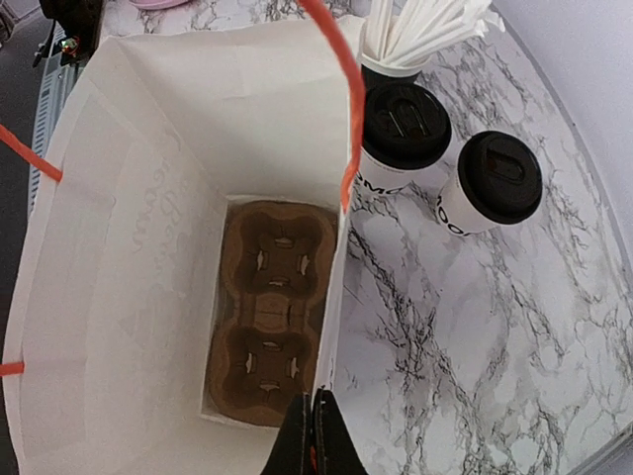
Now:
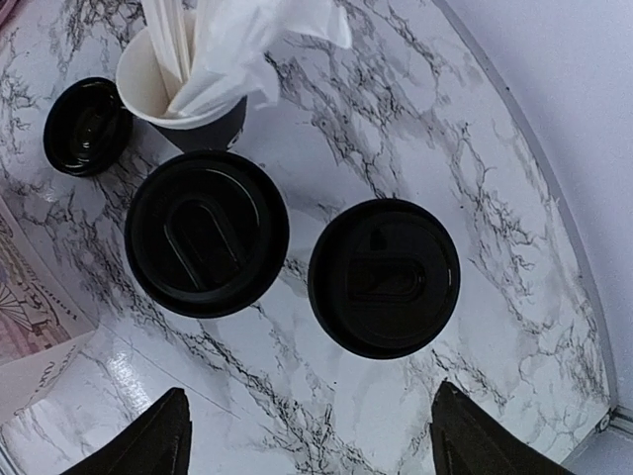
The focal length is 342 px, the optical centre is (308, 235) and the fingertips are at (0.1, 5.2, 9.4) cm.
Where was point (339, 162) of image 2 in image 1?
[460, 140]
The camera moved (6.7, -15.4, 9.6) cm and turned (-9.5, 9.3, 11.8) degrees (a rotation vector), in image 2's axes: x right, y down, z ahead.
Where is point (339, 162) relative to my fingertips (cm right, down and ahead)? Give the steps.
Match in image 1: (460, 140)
Lens distortion: too large to triangulate
Estimated depth ≈ 29.9 cm
Right of the camera = (x − centre x) × depth / focal length = (339 − 308) × 29.9 / 342 = 2.7 cm
Down from the camera = (y − centre y) × depth / focal length = (162 − 235) × 29.9 / 342 = -6.4 cm
Offset = (right, down, depth) − fingertips = (2.7, -6.4, 29.9) − (0.1, 5.2, 9.4) = (2.6, -11.6, 20.5) cm
Between the fingers? no
